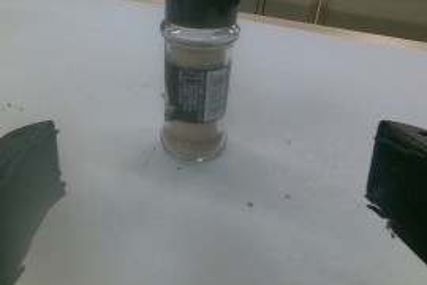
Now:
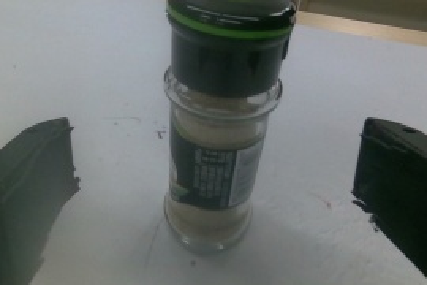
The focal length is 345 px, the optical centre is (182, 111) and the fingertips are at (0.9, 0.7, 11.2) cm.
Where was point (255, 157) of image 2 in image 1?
[223, 81]
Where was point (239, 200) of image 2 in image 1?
[213, 116]
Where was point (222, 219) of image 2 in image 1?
[200, 133]
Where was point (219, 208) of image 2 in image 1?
[197, 121]
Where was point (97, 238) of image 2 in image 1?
[109, 152]
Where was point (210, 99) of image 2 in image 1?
[189, 31]
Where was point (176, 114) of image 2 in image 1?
[167, 48]
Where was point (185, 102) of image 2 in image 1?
[174, 35]
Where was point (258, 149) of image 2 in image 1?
[225, 75]
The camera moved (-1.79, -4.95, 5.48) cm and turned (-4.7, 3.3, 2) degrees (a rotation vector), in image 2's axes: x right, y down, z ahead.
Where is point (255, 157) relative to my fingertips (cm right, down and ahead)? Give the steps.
Match in image 1: (223, 81)
Lens distortion: small
Corrected for the turn = (223, 81) rotated by (4.7, -3.3, -2) degrees = (202, 51)
Parallax in y = 51 - 157 = -106 px
Pixels from centre = 51 - 111 = -60 px
Depth = (focal length * move down - pixels from centre * move ahead) / parallax = (345 * (-4.95) - (-60) * 5.48) / (-106) = (-1707.75 - (-328.8)) / (-106) = -1378.95 / (-106) = 13.0 cm
Right of the camera = (x - centre x) * depth / focal length = (255 - 182) * 13.0 / 345 = 2.8 cm
Down from the camera = (y - centre y) * depth / focal length = (157 - 111) * 13.0 / 345 = 1.7 cm
Offset = (right, down, depth) - fingertips = (2.8, 1.7, 13.0) - (0.9, 0.7, 11.2) = (1.9, 1.0, 1.8) cm
Between the fingers? maybe
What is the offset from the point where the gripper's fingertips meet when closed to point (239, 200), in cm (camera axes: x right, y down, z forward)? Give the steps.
Match in image 1: (213, 116)
Lens distortion: small
Corrected for the turn = (213, 116) rotated by (4.7, -3.3, -2) degrees = (193, 87)
Parallax in y = 87 - 200 = -113 px
Pixels from centre = 87 - 111 = -24 px
Depth = (focal length * move down - pixels from centre * move ahead) / parallax = (345 * (-4.95) - (-24) * 5.48) / (-113) = (-1707.75 - (-131.52)) / (-113) = -1576.23 / (-113) = 13.9 cm
Right of the camera = (x - centre x) * depth / focal length = (239 - 182) * 13.9 / 345 = 2.3 cm
Down from the camera = (y - centre y) * depth / focal length = (200 - 111) * 13.9 / 345 = 3.6 cm
Offset = (right, down, depth) - fingertips = (2.3, 3.6, 13.9) - (0.9, 0.7, 11.2) = (1.4, 2.9, 2.7) cm
Between the fingers? no
